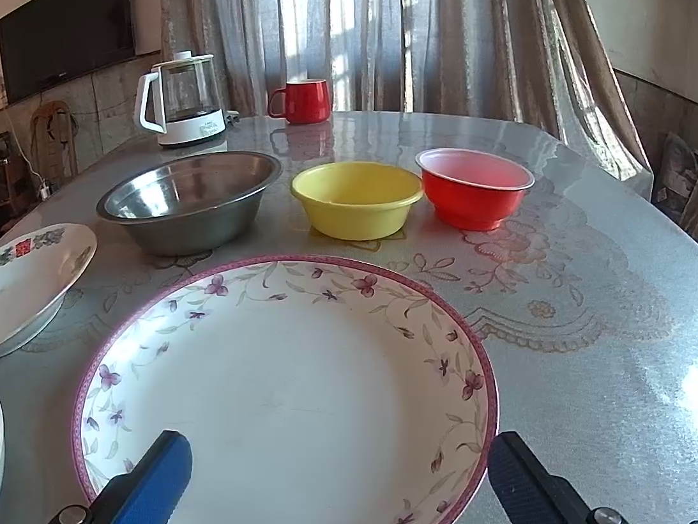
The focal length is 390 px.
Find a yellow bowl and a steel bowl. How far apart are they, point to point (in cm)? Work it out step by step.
Yellow bowl: pixel (377, 190), depth ≈ 36.3 cm
Steel bowl: pixel (174, 216), depth ≈ 26.2 cm
Offset in the image plane ≈ 16.4 cm
Depth offset = 36.3 - 26.2 = 10.1 cm
Total distance = sqrt(offset in the image plane^2 + depth offset^2) = sqrt(16.4^2 + 10.1^2) = 19.3 cm
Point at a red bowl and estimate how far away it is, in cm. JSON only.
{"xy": [472, 190], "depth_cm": 30.1}
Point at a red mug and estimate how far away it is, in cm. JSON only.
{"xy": [306, 101], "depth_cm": 66.6}
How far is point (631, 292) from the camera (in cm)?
26.9
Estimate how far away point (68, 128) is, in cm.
165.2
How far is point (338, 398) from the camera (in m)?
0.20
